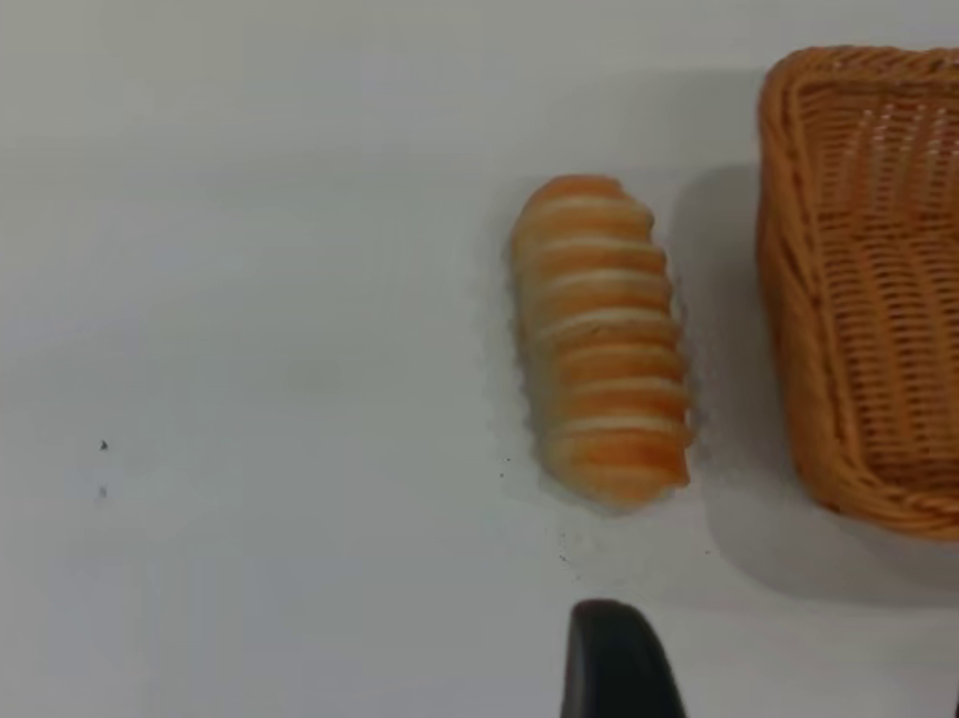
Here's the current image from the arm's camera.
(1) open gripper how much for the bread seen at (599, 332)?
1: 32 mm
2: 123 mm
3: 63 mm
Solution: 3
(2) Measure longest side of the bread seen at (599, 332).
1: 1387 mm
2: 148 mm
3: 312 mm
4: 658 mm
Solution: 2
